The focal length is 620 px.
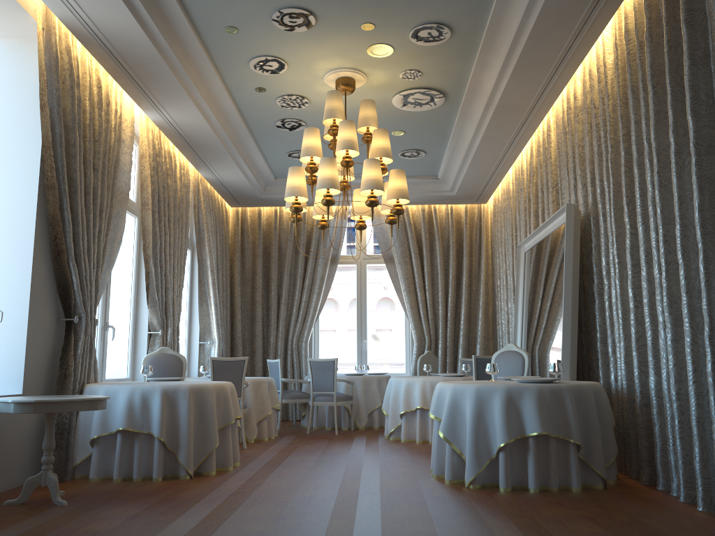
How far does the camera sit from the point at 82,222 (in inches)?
236

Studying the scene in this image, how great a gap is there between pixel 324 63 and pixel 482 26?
1786mm

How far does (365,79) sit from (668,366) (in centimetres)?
448

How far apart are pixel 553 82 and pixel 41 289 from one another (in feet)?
18.4

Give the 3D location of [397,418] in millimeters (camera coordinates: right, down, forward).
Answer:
(541, 2029, 8349)

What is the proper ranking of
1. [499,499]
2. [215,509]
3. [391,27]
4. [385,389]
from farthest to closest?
[385,389] > [391,27] > [499,499] > [215,509]

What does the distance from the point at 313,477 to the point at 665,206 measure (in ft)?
12.2

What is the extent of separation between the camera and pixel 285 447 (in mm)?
7606

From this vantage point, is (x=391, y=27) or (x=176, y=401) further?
(x=391, y=27)

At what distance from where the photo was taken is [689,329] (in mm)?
4348

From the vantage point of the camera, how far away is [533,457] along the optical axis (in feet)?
16.1

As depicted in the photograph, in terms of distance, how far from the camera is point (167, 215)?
8.42 meters

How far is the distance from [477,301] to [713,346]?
7832 millimetres

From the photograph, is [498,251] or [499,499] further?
[498,251]

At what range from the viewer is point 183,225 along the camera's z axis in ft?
29.8

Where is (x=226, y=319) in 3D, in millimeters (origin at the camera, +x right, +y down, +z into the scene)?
(-2371, 929, 11214)

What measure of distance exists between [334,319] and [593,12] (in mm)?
13891

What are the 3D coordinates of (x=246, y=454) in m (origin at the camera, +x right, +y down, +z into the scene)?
(-1.26, 2.12, 7.02)

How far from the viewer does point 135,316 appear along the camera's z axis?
8.22 metres

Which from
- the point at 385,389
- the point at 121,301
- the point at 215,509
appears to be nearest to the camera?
the point at 215,509

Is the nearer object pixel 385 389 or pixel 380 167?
pixel 380 167

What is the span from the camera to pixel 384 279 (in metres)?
18.7

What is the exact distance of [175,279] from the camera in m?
8.61
